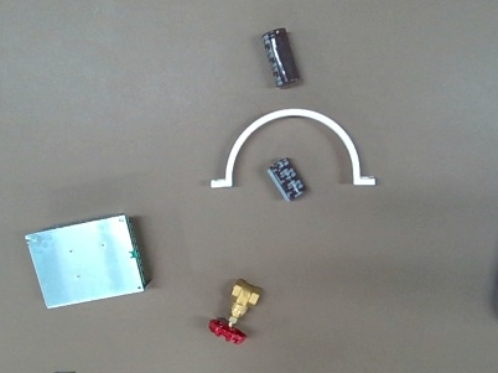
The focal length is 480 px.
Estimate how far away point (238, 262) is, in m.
0.626
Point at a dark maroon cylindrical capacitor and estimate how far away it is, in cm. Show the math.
Location: (276, 40)
Endpoints: (273, 30), (288, 84)
Apparent span = sqrt((288 - 273)^2 + (84 - 30)^2) = 56 px
Actual span ≈ 6.4 cm
Depth = focal length * actual span / apparent span = 480 * 6.4 / 56 = 54.9 cm
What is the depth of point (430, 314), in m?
0.631
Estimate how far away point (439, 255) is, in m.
0.616
